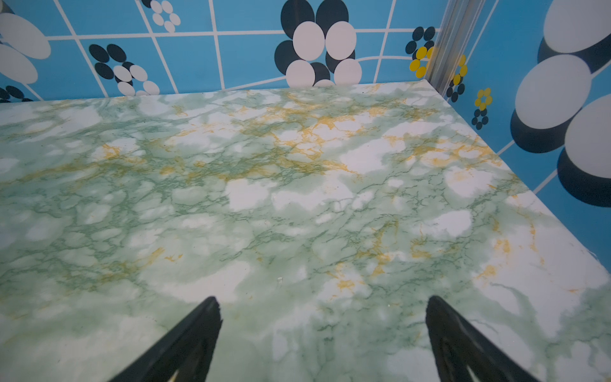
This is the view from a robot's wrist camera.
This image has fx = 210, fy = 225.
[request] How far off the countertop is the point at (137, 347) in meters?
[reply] Around 0.000 meters
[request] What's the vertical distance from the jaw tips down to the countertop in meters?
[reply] Around 0.073 meters
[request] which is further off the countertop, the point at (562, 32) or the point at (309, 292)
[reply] The point at (562, 32)
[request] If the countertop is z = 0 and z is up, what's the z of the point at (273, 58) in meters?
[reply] Around 0.030 meters
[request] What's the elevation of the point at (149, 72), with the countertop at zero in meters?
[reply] Around 0.016 meters
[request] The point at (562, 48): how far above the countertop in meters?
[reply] Around 0.097 meters
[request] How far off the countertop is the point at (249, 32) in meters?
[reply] Around 0.068 meters
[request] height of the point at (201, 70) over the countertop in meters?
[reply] Around 0.016 meters
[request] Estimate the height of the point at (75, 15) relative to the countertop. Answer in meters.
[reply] Around 0.090 meters
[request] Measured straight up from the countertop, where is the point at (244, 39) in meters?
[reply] Around 0.059 meters
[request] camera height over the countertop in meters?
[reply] Around 0.177 meters
